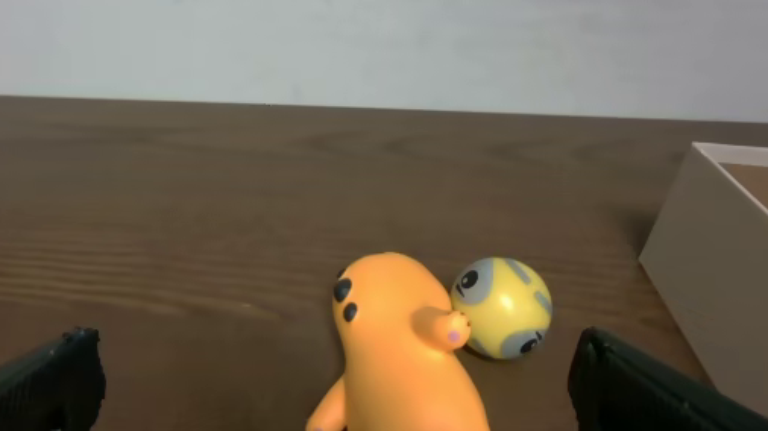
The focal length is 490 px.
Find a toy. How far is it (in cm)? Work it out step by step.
Pixel: (500, 290)
Opposite edges: (484, 259), (523, 352)
Size in pixels = √((523 − 484)² + (352 − 259)²) = 101 px
True size ≈ 5.6 cm
Depth = focal length × true size ÷ size in pixels = 490 × 5.6 ÷ 101 = 27.2 cm
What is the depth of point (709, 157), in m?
0.299
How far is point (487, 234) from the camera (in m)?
0.402
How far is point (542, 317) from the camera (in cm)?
28.0
